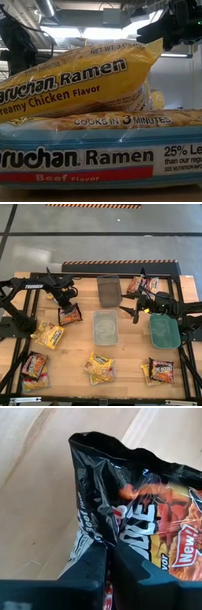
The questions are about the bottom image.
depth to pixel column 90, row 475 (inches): 3
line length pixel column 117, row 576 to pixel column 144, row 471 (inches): 2
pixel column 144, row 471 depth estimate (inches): 4
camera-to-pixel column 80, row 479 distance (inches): 3
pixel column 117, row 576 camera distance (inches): 3
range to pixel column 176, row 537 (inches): 4
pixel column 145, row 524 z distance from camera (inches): 4
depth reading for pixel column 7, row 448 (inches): 4
